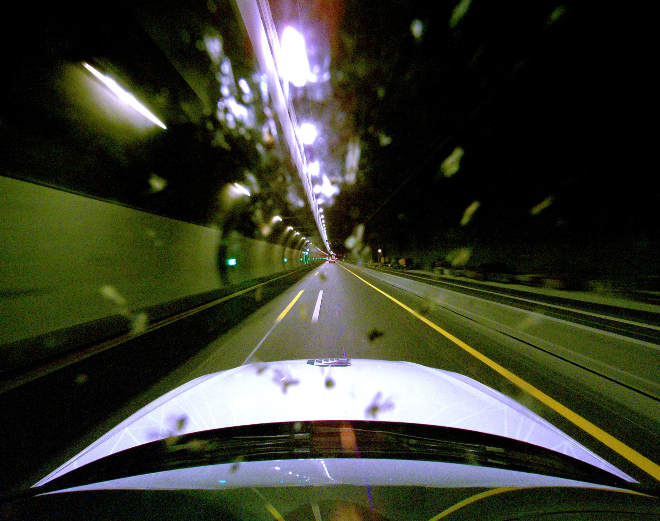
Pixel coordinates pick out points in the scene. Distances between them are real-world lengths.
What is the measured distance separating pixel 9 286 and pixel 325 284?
12.1 metres

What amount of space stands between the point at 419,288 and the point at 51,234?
424 inches

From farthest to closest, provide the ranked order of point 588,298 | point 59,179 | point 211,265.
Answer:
1. point 211,265
2. point 588,298
3. point 59,179

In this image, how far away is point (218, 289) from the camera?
13.5 m

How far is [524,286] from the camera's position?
42.8ft

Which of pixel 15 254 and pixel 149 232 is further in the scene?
pixel 149 232

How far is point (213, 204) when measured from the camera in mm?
12151

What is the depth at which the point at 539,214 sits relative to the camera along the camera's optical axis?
1353cm

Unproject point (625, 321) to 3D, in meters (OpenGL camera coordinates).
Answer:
(6.57, -1.34, -6.14)

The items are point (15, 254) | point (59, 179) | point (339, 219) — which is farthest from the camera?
point (339, 219)

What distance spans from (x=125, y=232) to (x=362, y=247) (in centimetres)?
7398

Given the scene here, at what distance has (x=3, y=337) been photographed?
470cm

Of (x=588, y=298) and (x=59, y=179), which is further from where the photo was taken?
(x=588, y=298)

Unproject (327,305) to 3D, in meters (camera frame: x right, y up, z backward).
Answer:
(-0.10, -1.43, -8.66)

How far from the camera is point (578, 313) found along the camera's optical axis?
7188mm

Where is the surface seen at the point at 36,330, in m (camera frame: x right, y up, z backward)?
(-5.79, -1.37, -5.22)

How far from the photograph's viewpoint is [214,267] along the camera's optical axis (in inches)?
549

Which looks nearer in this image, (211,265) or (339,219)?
(211,265)

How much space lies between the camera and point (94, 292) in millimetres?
6727

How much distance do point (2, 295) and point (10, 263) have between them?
0.61 metres

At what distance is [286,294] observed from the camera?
11.4 metres

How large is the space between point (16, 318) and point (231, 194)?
9.16 m

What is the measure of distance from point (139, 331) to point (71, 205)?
129 inches
